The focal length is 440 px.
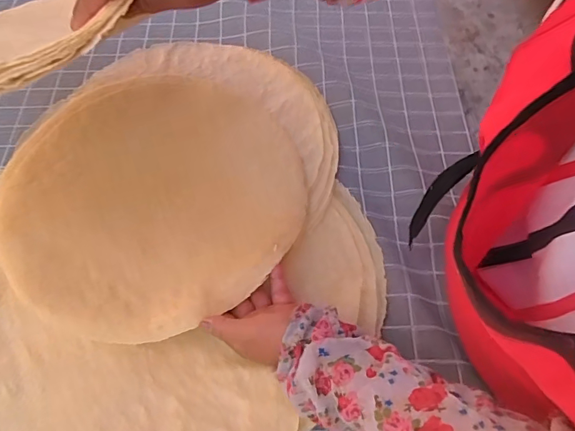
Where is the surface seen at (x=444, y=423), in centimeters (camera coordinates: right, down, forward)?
(10.3, 13.6, 29.7)

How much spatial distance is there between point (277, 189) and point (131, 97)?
0.828 feet

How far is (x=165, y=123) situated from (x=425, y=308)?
400mm

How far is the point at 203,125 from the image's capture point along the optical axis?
599 millimetres

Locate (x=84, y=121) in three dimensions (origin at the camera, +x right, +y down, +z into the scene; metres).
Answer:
(-0.272, -0.126, 0.583)

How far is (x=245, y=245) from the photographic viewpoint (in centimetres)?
48.4

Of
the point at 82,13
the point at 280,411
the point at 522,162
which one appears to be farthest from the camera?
the point at 280,411

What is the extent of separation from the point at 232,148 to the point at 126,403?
32.5 centimetres

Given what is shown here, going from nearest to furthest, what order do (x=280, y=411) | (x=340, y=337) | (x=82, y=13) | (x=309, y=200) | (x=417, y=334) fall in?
1. (x=82, y=13)
2. (x=340, y=337)
3. (x=280, y=411)
4. (x=417, y=334)
5. (x=309, y=200)

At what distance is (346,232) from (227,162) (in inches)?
6.94

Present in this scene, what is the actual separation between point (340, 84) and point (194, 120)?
0.697 ft

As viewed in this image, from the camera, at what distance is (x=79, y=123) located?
1.910 feet

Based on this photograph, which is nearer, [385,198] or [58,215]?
[58,215]

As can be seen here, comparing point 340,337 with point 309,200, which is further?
point 309,200

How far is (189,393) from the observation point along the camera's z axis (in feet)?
1.421

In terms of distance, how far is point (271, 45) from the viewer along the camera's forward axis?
0.666 meters

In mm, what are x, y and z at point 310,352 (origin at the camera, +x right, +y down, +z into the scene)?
(19, 114, 372)

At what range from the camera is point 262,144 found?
1.931ft

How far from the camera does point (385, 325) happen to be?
487mm

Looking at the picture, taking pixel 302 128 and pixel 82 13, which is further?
pixel 302 128

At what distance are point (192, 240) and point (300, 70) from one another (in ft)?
1.022

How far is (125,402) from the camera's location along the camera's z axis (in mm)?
425

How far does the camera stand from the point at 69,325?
1.434ft
